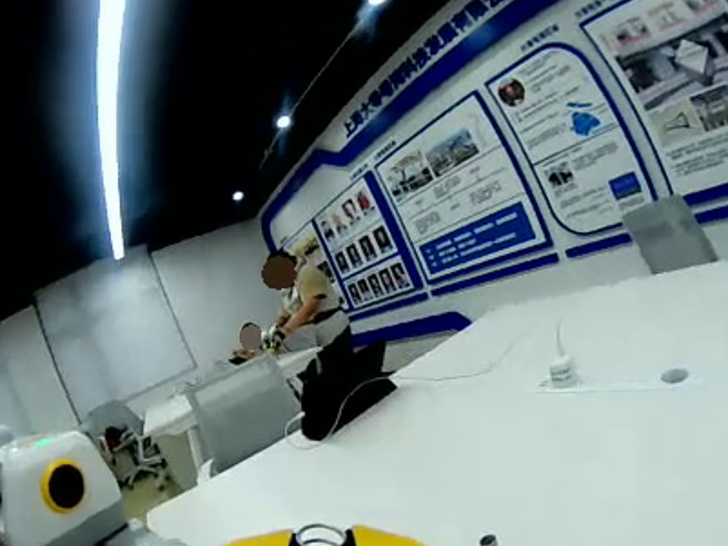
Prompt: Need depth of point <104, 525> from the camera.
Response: 13 centimeters

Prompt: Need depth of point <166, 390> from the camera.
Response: 401 centimeters

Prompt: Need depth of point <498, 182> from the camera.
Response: 235 centimeters

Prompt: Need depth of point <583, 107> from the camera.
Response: 172 centimeters

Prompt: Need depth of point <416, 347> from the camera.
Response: 355 centimeters

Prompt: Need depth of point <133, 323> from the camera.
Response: 403 centimeters

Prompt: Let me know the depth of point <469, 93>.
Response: 225 centimeters

